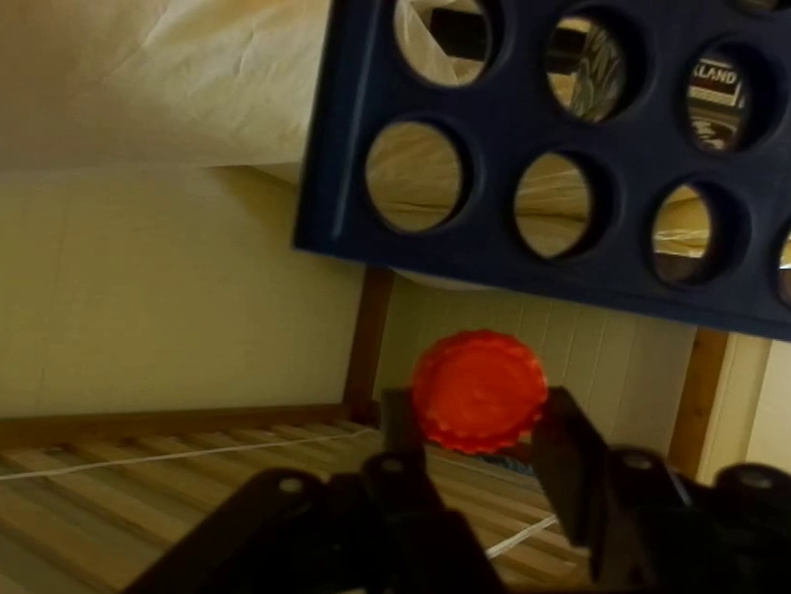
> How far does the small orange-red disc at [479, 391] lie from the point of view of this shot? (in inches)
6.2
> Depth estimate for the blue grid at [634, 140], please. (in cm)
15.8
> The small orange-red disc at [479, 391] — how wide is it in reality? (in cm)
3.1
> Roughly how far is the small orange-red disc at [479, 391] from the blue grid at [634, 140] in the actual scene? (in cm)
6.7
